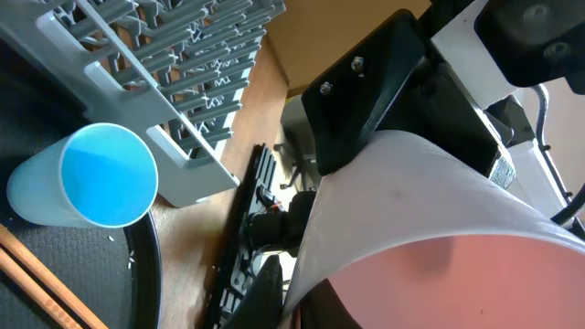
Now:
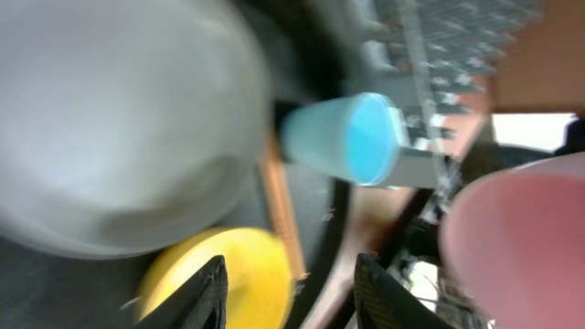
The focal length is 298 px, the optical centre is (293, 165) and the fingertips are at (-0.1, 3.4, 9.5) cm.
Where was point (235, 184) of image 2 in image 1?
out of view
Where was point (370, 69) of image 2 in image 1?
[101, 95]
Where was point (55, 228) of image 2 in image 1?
out of view
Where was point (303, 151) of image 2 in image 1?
[41, 212]
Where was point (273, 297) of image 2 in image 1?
out of view
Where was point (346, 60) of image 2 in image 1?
[72, 90]
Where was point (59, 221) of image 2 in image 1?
out of view
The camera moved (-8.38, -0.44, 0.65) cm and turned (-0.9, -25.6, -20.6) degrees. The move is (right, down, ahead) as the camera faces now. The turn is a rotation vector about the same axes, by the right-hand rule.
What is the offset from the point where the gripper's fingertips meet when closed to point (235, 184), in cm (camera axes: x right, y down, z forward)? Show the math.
Same point in image 1: out of view, so can't triangulate
Depth: about 24.4 cm
Right of the camera = (x - centre x) * depth / focal length = (235 - 293) * 24.4 / 298 = -4.7 cm
Down from the camera = (y - centre y) * depth / focal length = (184 - 165) * 24.4 / 298 = 1.6 cm
Offset = (right, down, depth) - fingertips = (-4.7, 1.6, 24.4) - (-0.1, 3.4, 9.5) = (-4.6, -1.8, 14.9) cm
Between the fingers? no
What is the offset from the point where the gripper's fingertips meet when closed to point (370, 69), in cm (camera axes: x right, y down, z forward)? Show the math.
Same point in image 1: (101, 95)
Lens distortion: small
With the camera's turn undone = (101, 95) rotated by (0.9, 25.6, 20.6) degrees = (284, 67)
Parallax in x = 284 - 370 = -86 px
Pixels from centre = 284 - 293 = -9 px
Depth = (focal length * move right - pixels from centre * move ahead) / parallax = (298 * (-8.38) - (-9) * 0.65) / (-86) = (-2497.24 - (-5.85)) / (-86) = -2491.39 / (-86) = 29.0 cm
Right of the camera = (x - centre x) * depth / focal length = (370 - 293) * 29.0 / 298 = 7.5 cm
Down from the camera = (y - centre y) * depth / focal length = (69 - 165) * 29.0 / 298 = -9.3 cm
Offset = (right, down, depth) - fingertips = (7.5, -9.3, 29.0) - (-0.1, 3.4, 9.5) = (7.6, -12.7, 19.5) cm
Between the fingers? no
